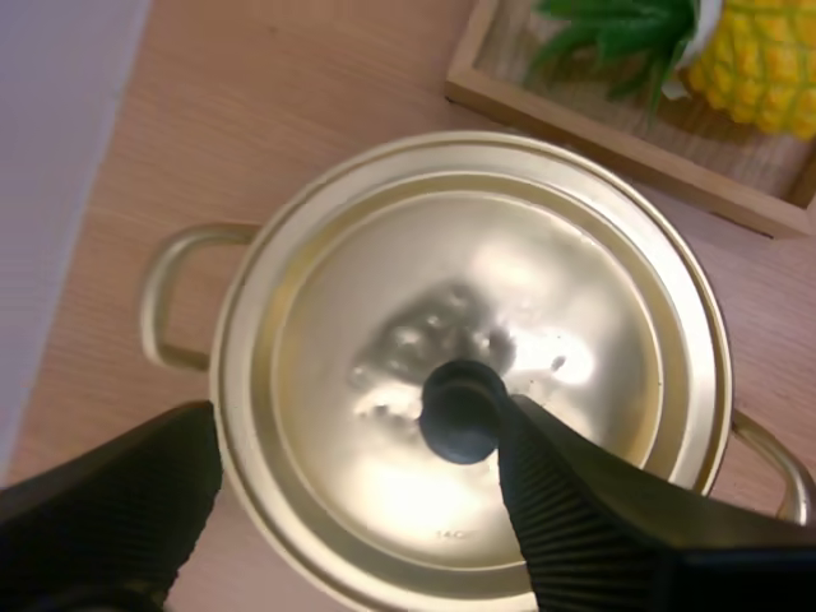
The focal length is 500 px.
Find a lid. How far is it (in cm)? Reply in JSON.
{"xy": [561, 292], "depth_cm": 16.0}
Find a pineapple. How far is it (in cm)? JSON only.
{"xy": [763, 63], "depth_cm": 15.9}
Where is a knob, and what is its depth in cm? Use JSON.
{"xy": [458, 412], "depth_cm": 13.6}
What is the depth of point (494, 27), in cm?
21.2
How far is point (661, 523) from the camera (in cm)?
5.7
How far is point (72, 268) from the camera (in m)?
0.249
